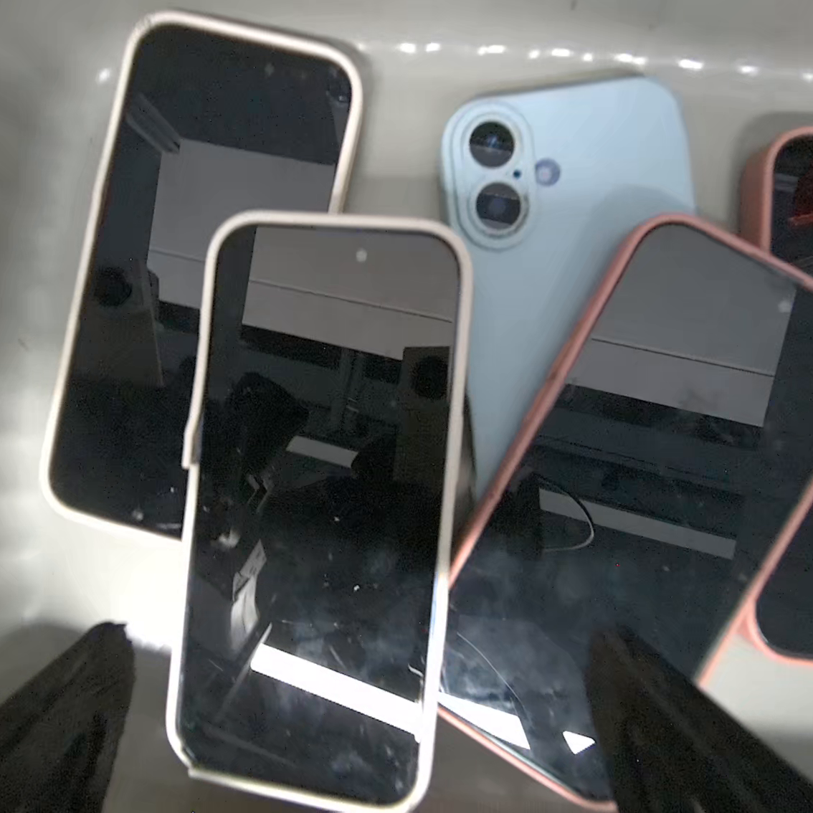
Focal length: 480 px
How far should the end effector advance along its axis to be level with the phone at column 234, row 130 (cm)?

10.3cm ahead.

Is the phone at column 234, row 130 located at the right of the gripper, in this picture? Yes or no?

No.

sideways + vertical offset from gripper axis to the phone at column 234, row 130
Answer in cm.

Move 4.2cm to the left and 8.4cm up.

